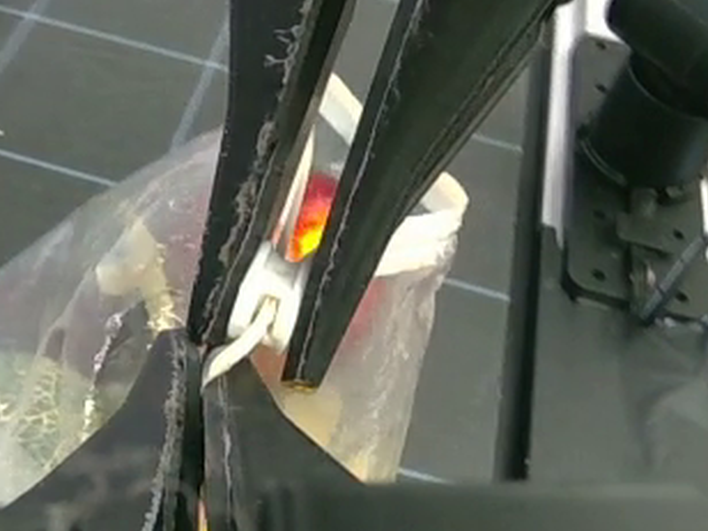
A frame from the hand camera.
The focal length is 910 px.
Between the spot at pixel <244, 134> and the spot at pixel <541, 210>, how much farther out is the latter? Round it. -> Along the optical axis, the spot at pixel <541, 210> is offset behind the spot at pixel <244, 134> by 37 cm.
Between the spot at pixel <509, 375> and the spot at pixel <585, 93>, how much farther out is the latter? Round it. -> Along the optical axis, the spot at pixel <585, 93> is offset behind the spot at pixel <509, 375> by 11 cm.
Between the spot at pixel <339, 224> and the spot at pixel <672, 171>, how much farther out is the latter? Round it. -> Along the optical axis, the spot at pixel <672, 171> is offset behind the spot at pixel <339, 224> by 35 cm.
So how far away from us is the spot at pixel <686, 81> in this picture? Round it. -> From where the picture was taken, the spot at pixel <686, 81> is about 42 cm away.
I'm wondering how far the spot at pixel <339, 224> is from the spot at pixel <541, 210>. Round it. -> distance from the spot at pixel <541, 210> to the spot at pixel <339, 224> is roughly 38 cm
